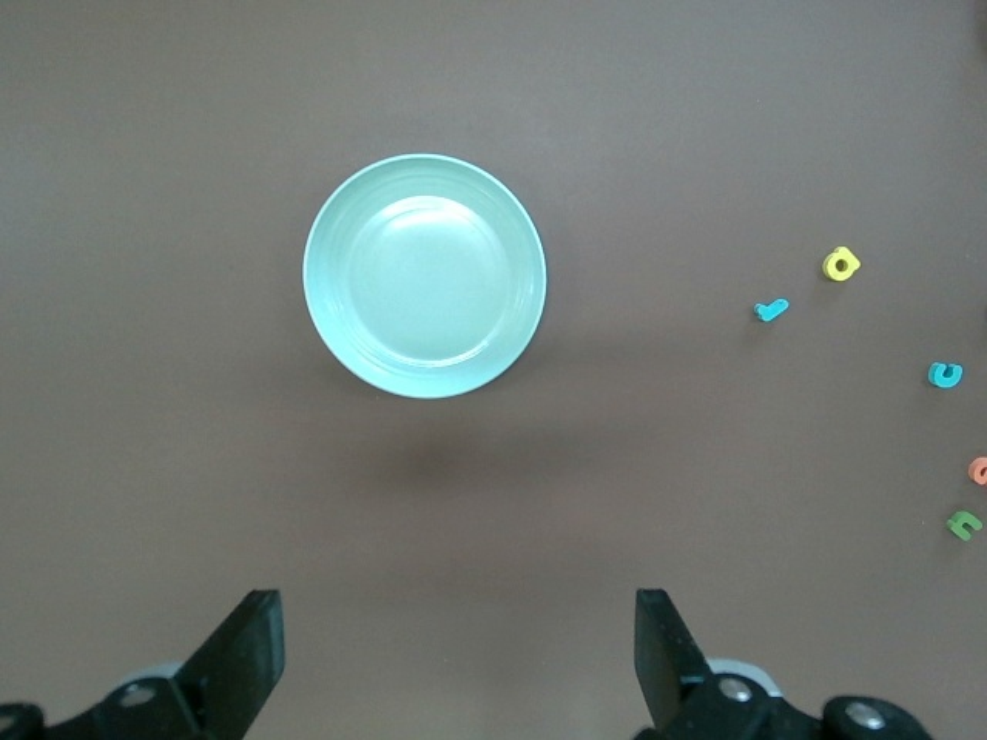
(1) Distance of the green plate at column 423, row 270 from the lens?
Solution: ~50cm.
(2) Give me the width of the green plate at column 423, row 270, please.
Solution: ~20cm.
